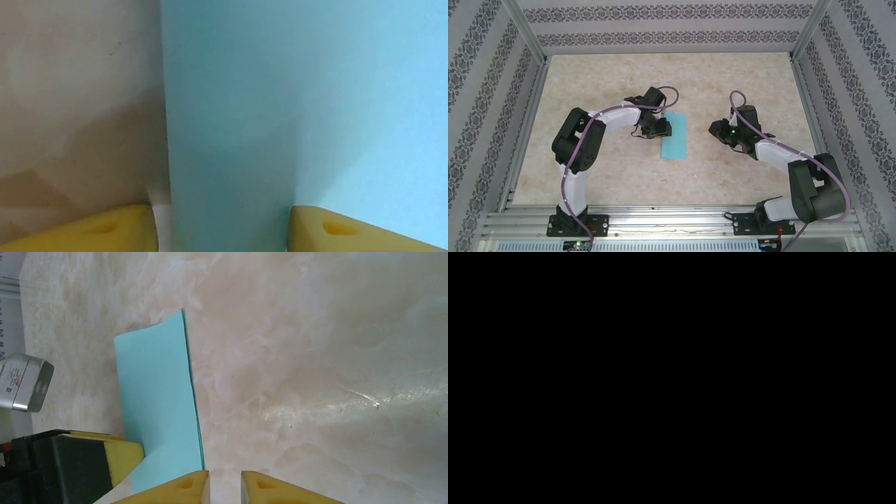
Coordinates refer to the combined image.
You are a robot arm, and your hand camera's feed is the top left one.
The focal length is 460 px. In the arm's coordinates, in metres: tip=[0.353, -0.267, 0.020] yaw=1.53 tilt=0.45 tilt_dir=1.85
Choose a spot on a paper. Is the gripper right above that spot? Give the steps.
Paper: pixel (354, 8)
Spot straight below the gripper: (215, 222)
Offset right in the picture ≈ 0.029 m
Offset up in the picture ≈ 0.042 m
Picture right, in the arm's axes = (cos(yaw), sin(yaw)) = (cos(1.53), sin(1.53)) = (0.041, 0.999)
Picture up, in the arm's axes = (-sin(yaw), cos(yaw)) = (-0.999, 0.041)
Move = offset right × picture right + offset up × picture up = 0.029 × (0.041, 0.999) + 0.042 × (-0.999, 0.041) = (-0.041, 0.031) m
New position = tip + move = (0.353, -0.267) + (-0.041, 0.031) = (0.312, -0.236) m
Length of the move = √((-0.041)² + 0.031²) = 0.051 m
Lined up (within 0.02 m)? 0.051 ≥ 0.02, so no
